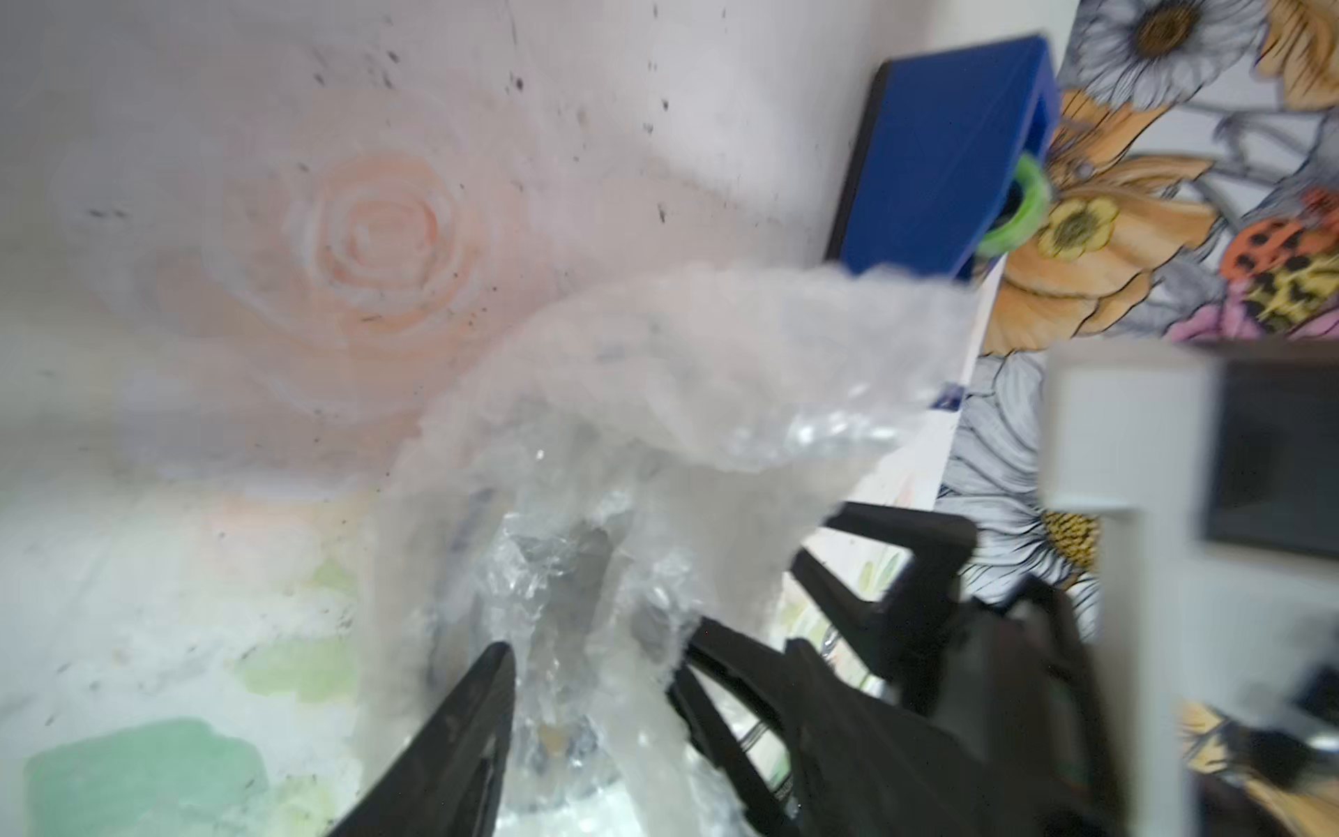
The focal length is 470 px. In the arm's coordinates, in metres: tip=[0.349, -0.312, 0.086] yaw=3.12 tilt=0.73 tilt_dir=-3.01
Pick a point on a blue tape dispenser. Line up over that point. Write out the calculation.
Blue tape dispenser: at (942, 144)
Going straight down, the gripper lands at: (504, 515)
Error right in the picture ≈ 0.193 m
Error up in the picture ≈ 0.108 m
Picture right, in the arm's axes = (cos(yaw), sin(yaw)) = (cos(3.12), sin(3.12)) = (-1.000, 0.022)
Picture up, in the arm's axes = (-sin(yaw), cos(yaw)) = (-0.022, -1.000)
Move = error right · picture right + error up · picture up = 0.193 · (-1.000, 0.022) + 0.108 · (-0.022, -1.000) = (-0.195, -0.104) m
Target = tip + move = (0.349, -0.312) + (-0.195, -0.104) = (0.154, -0.416) m
Distance to move = √((-0.195)² + (-0.104)²) = 0.221 m
Lined up to begin with (within 0.02 m)? 0.221 ≥ 0.02, so no
